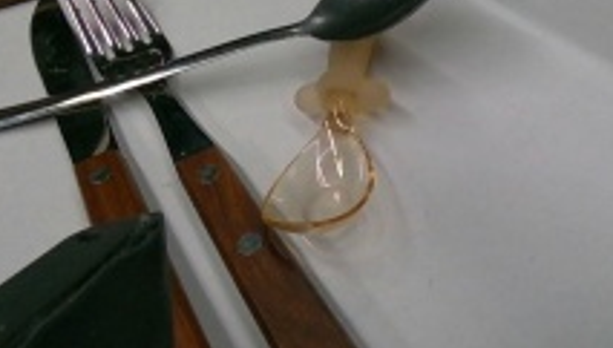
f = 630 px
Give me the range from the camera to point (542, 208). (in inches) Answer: 5.9
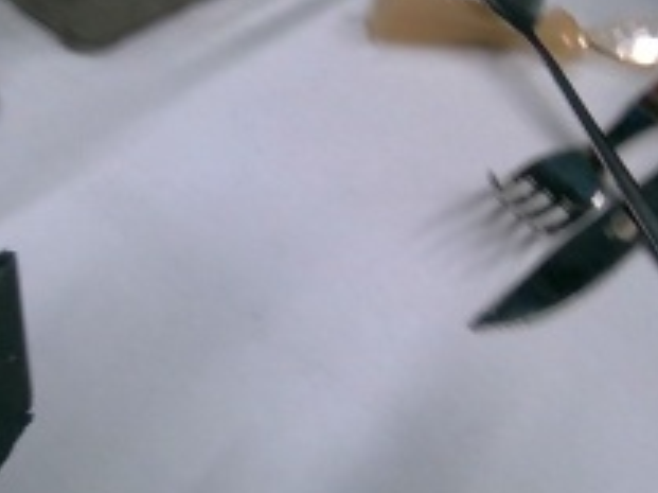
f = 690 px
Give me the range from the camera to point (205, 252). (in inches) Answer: 6.9
